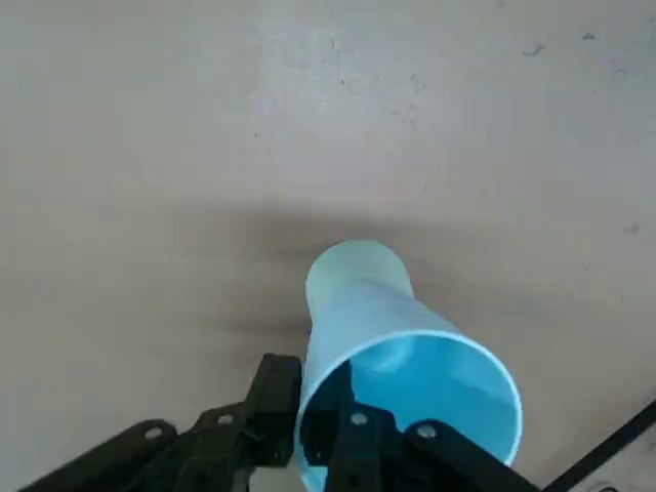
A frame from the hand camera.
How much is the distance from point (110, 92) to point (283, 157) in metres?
0.119
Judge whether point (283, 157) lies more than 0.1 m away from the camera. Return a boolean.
true
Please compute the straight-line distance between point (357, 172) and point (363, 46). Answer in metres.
0.080
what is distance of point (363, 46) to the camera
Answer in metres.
0.253
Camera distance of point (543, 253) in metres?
0.287
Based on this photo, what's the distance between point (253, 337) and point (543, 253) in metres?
0.222
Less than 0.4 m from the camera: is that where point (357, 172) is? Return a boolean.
true
